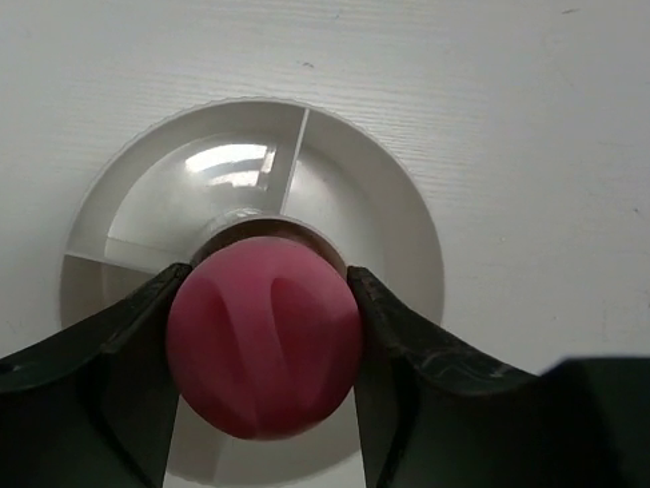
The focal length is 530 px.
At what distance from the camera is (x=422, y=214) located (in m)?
0.216

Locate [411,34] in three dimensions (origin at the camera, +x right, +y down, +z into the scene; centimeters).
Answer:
(5.0, -12.2, 30.3)

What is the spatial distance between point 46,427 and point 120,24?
10.25 inches

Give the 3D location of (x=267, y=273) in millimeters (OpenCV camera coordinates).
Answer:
(-13, 6, 117)

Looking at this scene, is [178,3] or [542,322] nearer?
[178,3]

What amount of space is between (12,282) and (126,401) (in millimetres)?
218

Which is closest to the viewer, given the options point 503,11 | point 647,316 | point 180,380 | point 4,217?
point 180,380

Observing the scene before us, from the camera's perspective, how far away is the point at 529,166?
12.78 inches

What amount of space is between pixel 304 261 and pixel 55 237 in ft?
0.668

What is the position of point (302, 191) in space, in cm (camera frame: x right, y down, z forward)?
(-1.2, -2.8, 28.0)

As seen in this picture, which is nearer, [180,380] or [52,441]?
[52,441]

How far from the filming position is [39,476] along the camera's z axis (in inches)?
2.46

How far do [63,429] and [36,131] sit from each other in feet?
0.802

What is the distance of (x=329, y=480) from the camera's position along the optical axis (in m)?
0.311

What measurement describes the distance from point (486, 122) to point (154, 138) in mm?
203

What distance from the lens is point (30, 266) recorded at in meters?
0.267

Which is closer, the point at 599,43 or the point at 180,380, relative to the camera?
the point at 180,380

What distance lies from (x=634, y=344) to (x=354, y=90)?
0.240 m

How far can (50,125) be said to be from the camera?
0.867ft

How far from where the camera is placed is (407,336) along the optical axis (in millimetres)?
94

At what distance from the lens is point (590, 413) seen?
37 mm

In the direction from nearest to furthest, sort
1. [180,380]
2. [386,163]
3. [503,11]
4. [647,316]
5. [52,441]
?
[52,441] → [180,380] → [386,163] → [503,11] → [647,316]

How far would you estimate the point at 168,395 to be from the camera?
0.122 metres
